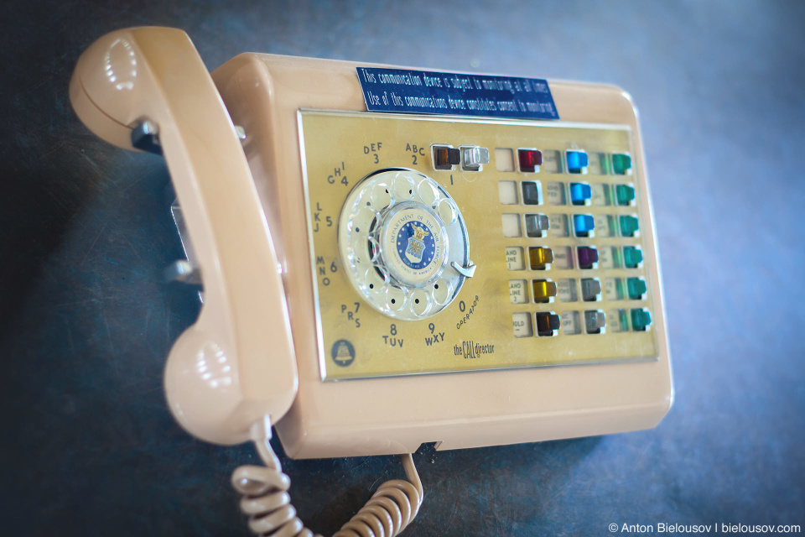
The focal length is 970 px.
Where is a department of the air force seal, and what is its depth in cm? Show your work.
Position in the image: (414, 244)
Edge pixels: (414, 205), (415, 284)
Apparent span = sqrt((415 - 414)^2 + (284 - 205)^2) = 79 px
Real span ≈ 4.0 cm
Depth = focal length * real span / apparent span = 970 * 4.0 / 79 = 49.1 cm
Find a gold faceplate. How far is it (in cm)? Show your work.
Position in the image: (488, 246)
Edge pixels: (307, 208), (649, 291)
Apparent span = sqrt((649 - 307)^2 + (291 - 208)^2) = 352 px
Real span ≈ 18.1 cm
Depth = focal length * real span / apparent span = 970 * 18.1 / 352 = 49.9 cm
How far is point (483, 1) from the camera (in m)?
0.655
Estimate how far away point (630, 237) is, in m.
0.553
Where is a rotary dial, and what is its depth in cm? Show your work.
Position in the image: (403, 244)
Edge pixels: (378, 172), (428, 315)
Apparent span = sqrt((428 - 378)^2 + (315 - 172)^2) = 151 px
Real span ≈ 7.6 cm
Depth = focal length * real span / apparent span = 970 * 7.6 / 151 = 48.8 cm
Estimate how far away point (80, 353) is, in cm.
47.3
